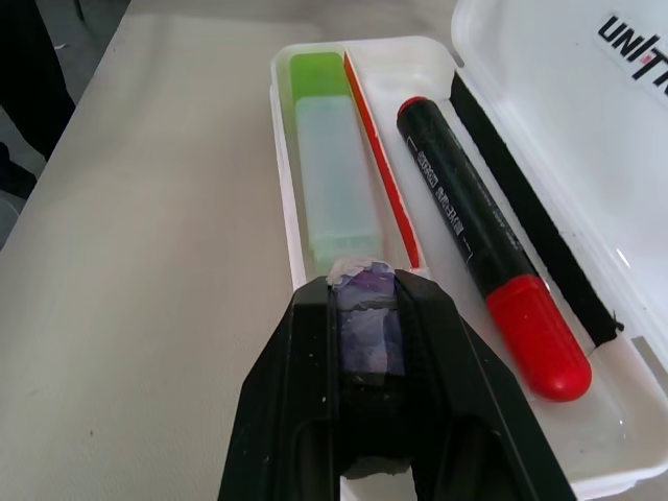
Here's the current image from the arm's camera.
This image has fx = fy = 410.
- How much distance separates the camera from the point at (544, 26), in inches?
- 6.2 inches
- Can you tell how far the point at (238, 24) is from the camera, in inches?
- 10.3 inches
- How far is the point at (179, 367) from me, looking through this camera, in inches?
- 5.2 inches
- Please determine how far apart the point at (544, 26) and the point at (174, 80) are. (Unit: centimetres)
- 18.2 centimetres
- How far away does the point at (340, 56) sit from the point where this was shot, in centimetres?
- 20.4 centimetres
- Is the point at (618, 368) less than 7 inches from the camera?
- yes
